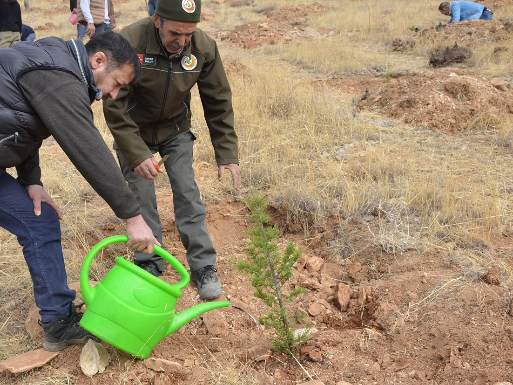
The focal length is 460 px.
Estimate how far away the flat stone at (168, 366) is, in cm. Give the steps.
Edge pixels: (144, 362), (186, 370)
Actual size ≈ 20.2 cm
Size in pixels = √((186 − 144)² + (370 − 362)²) = 43 px
Distance = focal length × actual size ÷ size in pixels = 460 × 20.2 ÷ 43 = 216.1 cm
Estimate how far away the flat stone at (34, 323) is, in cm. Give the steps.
Edge pixels: (33, 303), (38, 338)
Actual size ≈ 18.4 cm
Size in pixels = √((38 − 33)² + (338 − 303)²) = 35 px
Distance = focal length × actual size ÷ size in pixels = 460 × 18.4 ÷ 35 = 241.8 cm
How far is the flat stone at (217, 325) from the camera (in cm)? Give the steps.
Edge pixels: (208, 311), (222, 337)
Actual size ≈ 16.3 cm
Size in pixels = √((222 − 208)² + (337 − 311)²) = 30 px
Distance = focal length × actual size ÷ size in pixels = 460 × 16.3 ÷ 30 = 249.9 cm
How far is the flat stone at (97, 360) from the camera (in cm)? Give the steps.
Edge pixels: (101, 344), (84, 374)
Actual size ≈ 15.9 cm
Size in pixels = √((101 − 84)² + (374 − 344)²) = 34 px
Distance = focal length × actual size ÷ size in pixels = 460 × 15.9 ÷ 34 = 215.1 cm
